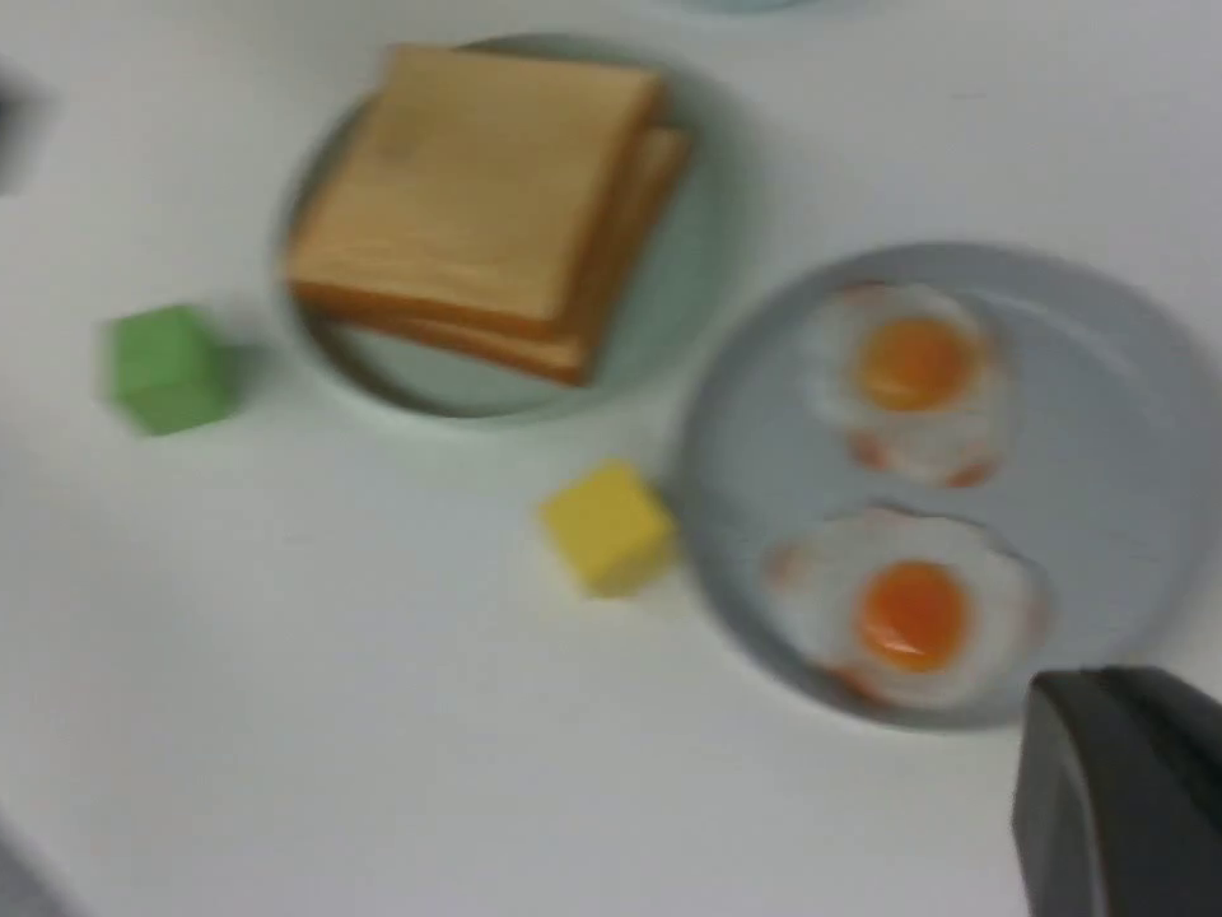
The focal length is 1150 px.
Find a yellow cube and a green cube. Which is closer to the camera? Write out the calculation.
Yellow cube: at (605, 517), depth ~ 38.9 cm
Green cube: at (169, 361), depth ~ 43.5 cm
Compare the depths: 38.9 < 43.5
Answer: yellow cube
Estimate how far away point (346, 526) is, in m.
0.437
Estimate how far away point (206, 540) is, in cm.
44.0
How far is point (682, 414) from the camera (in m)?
0.423
